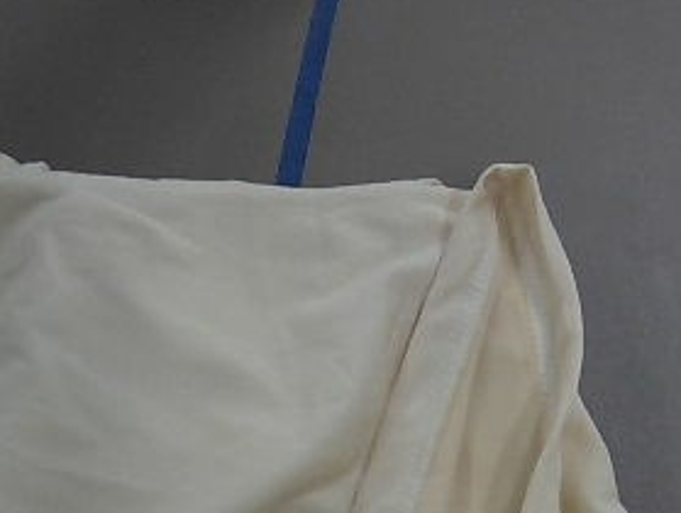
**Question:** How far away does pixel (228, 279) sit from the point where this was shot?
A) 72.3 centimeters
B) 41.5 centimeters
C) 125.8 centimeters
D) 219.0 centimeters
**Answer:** B

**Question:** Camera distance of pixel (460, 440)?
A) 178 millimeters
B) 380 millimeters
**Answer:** B

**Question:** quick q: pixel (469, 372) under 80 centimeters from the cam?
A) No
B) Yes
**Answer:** B

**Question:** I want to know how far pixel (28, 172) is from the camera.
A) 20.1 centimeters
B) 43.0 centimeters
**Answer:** B

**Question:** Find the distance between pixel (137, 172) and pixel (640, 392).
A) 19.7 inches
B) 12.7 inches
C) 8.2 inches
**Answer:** C

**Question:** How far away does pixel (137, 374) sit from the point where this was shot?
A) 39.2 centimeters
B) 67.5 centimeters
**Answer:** A

